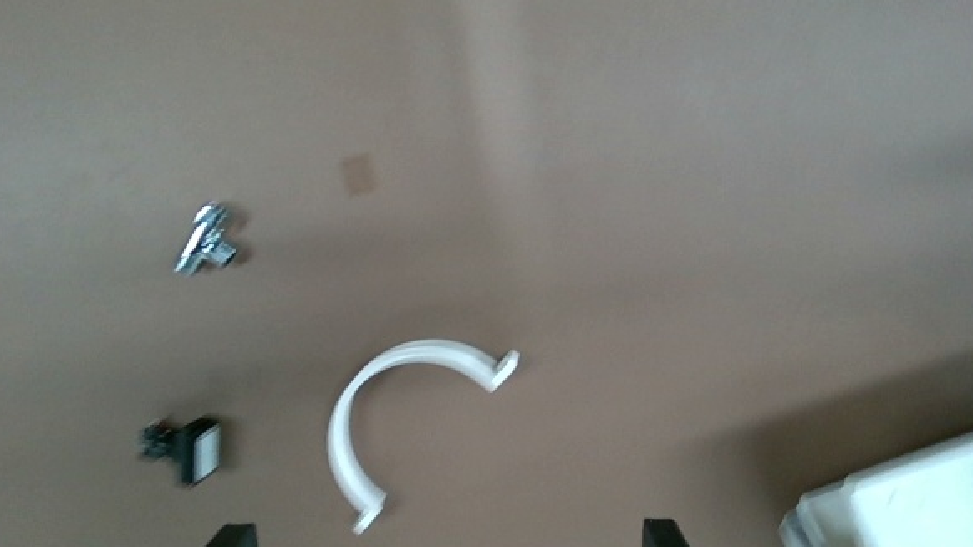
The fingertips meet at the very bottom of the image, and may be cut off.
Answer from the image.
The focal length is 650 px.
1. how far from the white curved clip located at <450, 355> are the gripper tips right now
~36.6 cm
